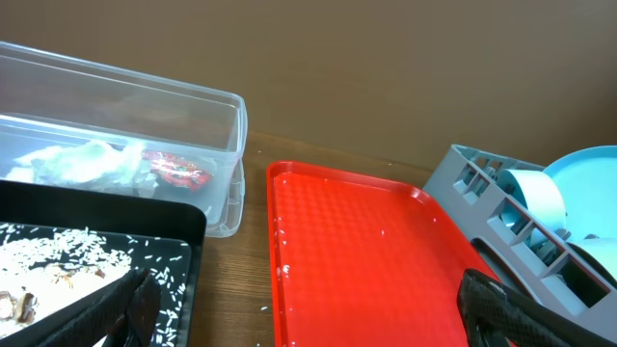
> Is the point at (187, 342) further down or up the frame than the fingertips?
down
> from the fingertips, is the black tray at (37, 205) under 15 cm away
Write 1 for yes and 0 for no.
0
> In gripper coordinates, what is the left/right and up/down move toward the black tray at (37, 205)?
left 24.6 cm, down 7.7 cm
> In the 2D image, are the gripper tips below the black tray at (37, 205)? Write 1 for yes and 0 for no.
1
